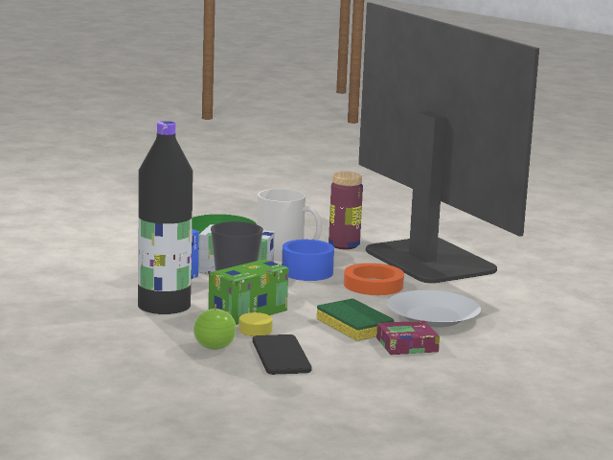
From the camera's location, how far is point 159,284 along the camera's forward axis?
7.845ft

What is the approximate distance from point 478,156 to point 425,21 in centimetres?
27.9

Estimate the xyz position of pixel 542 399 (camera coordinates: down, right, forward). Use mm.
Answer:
(246, 343, 2131)

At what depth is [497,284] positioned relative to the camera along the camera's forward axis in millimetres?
2621

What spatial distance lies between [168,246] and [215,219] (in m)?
0.438

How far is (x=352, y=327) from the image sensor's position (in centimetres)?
232.6

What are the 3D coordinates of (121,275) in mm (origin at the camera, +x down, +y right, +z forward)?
(80, -327, 2585)

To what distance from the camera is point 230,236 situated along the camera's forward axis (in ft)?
8.097

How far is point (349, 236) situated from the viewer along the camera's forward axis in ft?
9.080

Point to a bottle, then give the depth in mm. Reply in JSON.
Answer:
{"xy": [165, 226], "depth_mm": 2363}

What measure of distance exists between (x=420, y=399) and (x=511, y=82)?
62.1cm

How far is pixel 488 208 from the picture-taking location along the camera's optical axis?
2.550 meters

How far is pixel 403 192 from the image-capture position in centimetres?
319.2

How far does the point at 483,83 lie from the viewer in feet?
8.273

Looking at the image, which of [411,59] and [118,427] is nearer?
[118,427]

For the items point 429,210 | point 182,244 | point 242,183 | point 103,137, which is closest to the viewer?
point 182,244

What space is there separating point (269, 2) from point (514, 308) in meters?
3.555

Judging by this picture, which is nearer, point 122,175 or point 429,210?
point 429,210
